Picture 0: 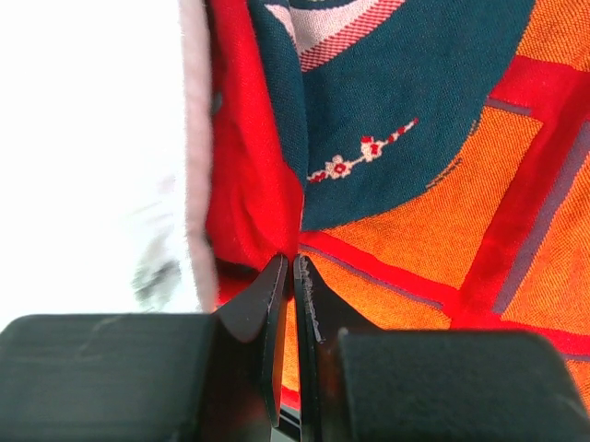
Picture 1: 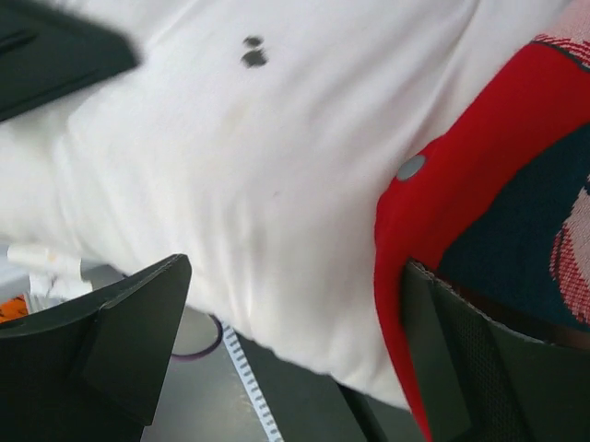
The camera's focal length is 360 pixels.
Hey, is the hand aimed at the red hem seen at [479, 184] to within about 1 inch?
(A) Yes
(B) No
(B)
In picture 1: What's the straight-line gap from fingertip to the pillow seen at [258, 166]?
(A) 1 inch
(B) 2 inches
(B)
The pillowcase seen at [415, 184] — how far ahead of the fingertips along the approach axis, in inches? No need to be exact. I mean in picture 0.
2 inches
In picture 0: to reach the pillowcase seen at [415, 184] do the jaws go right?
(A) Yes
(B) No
(A)
